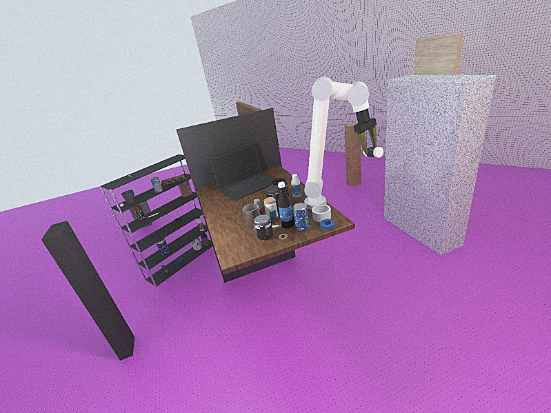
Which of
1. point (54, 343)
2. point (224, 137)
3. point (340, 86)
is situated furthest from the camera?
point (54, 343)

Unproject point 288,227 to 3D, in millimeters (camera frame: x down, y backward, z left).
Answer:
(100, -1401, -64)

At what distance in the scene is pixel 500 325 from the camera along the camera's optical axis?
173.7 cm

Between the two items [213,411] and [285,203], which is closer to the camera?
[285,203]

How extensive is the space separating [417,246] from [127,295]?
100.31 inches

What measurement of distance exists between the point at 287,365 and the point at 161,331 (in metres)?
0.98

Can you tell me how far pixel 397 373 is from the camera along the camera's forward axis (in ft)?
5.20

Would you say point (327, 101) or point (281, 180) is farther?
point (281, 180)

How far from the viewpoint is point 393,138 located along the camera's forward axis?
8.081 feet

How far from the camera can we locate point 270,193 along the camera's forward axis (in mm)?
1498

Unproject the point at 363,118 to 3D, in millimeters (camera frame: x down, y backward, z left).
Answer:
(-394, -1283, -391)

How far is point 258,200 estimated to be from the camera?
147.7 cm

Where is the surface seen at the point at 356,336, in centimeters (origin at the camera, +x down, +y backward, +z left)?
(82.4, -181.8, -51.5)

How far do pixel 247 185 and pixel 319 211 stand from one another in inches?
24.57

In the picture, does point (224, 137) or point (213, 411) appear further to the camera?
point (224, 137)

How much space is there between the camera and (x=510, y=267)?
211.7cm

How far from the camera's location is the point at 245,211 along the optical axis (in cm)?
141.4

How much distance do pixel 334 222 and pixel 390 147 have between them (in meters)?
1.51

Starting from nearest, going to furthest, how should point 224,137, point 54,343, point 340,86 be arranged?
1. point 340,86
2. point 224,137
3. point 54,343

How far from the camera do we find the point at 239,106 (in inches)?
104.44

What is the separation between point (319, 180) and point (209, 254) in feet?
5.70

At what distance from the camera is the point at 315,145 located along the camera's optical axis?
137.2 cm

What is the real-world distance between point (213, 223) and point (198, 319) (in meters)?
0.97
